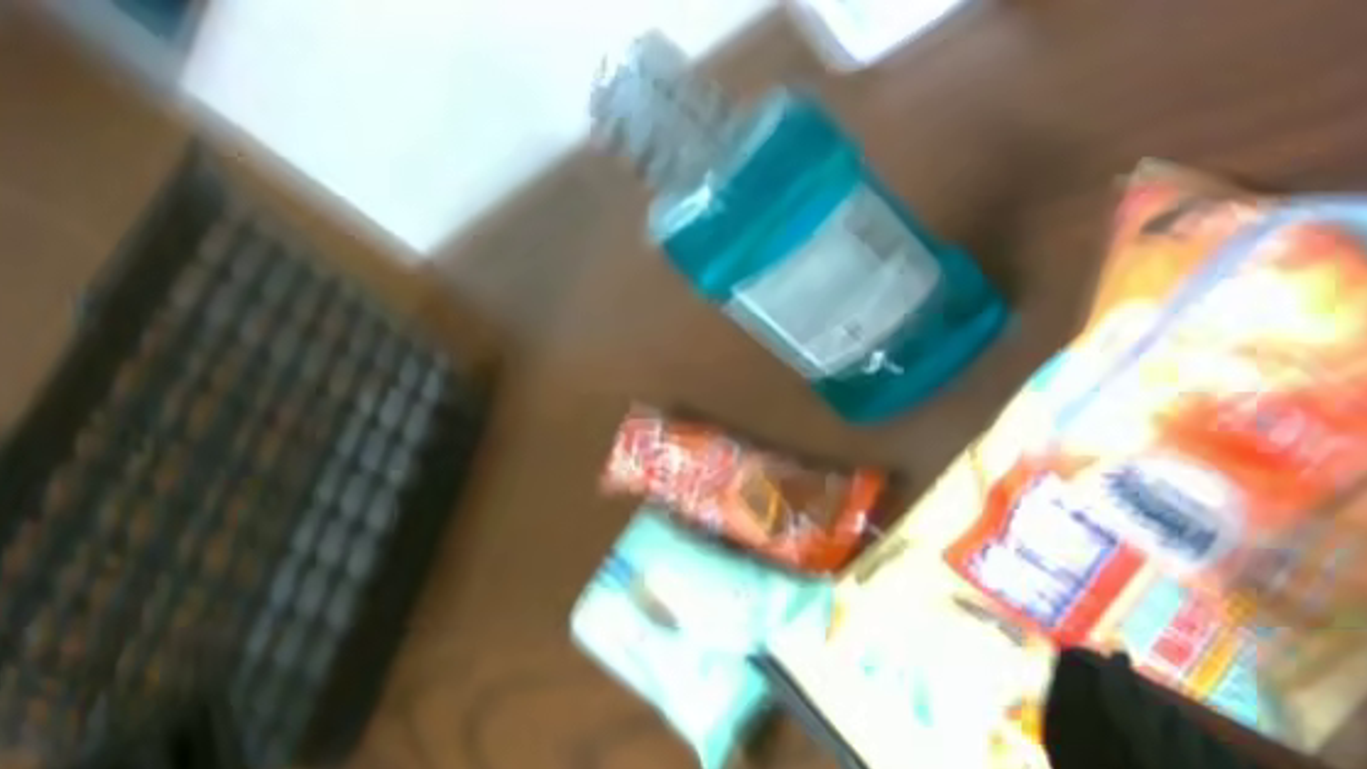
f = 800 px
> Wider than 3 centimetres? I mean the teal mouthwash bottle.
Yes.
